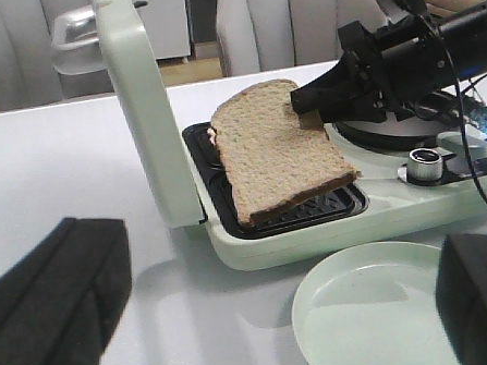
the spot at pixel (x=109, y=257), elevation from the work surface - 27 centimeters
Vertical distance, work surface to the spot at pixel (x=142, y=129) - 18 centimeters
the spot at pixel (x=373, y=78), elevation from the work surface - 18 centimeters
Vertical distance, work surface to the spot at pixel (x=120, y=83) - 21 centimeters
